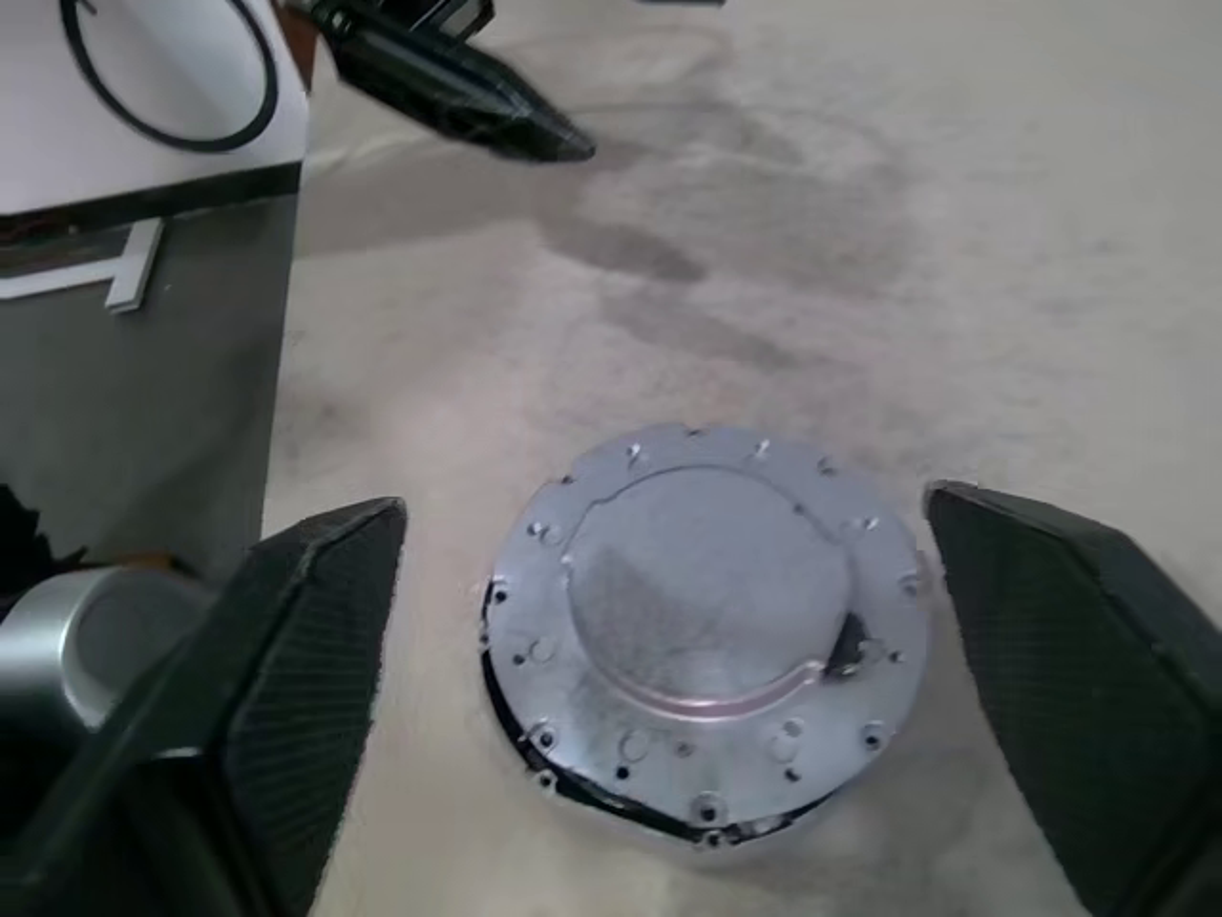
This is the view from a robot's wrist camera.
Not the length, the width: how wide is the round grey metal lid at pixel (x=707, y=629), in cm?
Best guess: 8.2 centimeters.

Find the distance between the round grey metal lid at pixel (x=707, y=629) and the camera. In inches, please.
Maybe 5.5 inches.

